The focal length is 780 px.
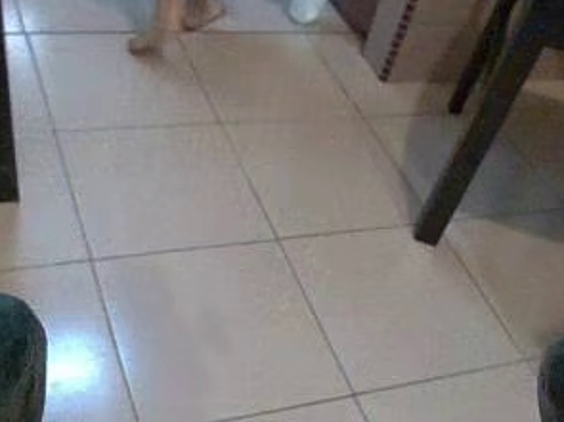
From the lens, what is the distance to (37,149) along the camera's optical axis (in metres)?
1.12

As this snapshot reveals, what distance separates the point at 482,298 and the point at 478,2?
566 mm

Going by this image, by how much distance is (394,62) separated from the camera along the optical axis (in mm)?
1445

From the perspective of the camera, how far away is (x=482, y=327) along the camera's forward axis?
108.0 centimetres

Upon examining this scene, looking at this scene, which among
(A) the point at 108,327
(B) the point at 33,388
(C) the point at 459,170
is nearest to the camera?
(B) the point at 33,388

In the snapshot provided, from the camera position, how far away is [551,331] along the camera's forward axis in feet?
3.64

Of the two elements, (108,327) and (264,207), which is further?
(264,207)

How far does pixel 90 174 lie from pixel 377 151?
0.47 metres

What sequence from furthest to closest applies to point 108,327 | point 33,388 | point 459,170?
point 459,170, point 108,327, point 33,388

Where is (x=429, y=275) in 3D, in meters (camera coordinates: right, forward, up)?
(0.211, 1.129, -0.095)

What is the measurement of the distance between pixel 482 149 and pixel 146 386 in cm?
54.7

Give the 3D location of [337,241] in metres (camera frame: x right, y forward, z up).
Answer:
(0.079, 1.132, -0.046)

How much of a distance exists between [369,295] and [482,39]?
54.3 cm

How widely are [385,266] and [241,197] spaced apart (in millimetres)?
231

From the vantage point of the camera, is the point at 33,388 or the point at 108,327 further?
the point at 108,327

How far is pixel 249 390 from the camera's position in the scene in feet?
3.02

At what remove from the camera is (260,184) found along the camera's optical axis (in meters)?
1.18

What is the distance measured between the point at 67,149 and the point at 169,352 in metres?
0.38

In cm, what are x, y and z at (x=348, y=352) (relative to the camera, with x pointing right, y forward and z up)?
(8.6, 99.3, -18.3)

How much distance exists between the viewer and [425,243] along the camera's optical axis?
3.857 ft

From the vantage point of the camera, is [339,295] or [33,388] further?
[339,295]

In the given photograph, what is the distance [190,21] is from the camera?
1.44 metres

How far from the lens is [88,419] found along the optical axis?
2.773 ft
